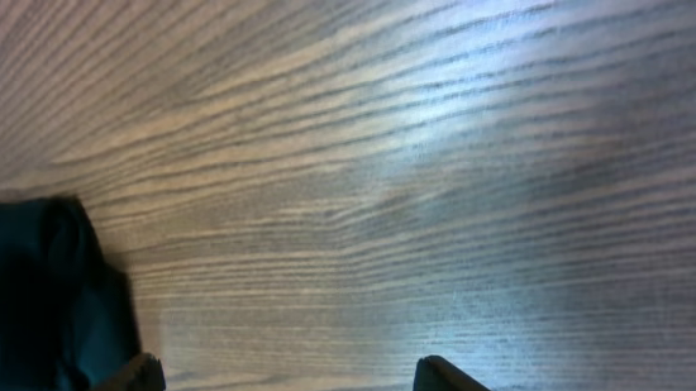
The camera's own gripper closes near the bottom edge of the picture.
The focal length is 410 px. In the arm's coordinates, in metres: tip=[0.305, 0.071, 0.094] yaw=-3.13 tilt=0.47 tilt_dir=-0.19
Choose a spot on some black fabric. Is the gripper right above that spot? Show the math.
Black fabric: at (28, 299)
Where the gripper would land: (393, 236)
Offset right in the image ≈ -0.234 m
Offset up in the image ≈ -0.075 m
Image right, in the arm's axes = (cos(yaw), sin(yaw)) = (cos(-3.13), sin(-3.13)) = (-1.000, -0.012)
Image up, in the arm's axes = (-sin(yaw), cos(yaw)) = (0.012, -1.000)
Move = offset right × image right + offset up × image up = -0.234 × (-1.000, -0.012) + (-0.075) × (0.012, -1.000) = (0.233, 0.078) m
Target = tip + move = (0.305, 0.071) + (0.233, 0.078) = (0.538, 0.149) m
Distance to move = √(0.233² + 0.078²) = 0.246 m
Lined up (within 0.02 m)? 0.246 ≥ 0.02, so no
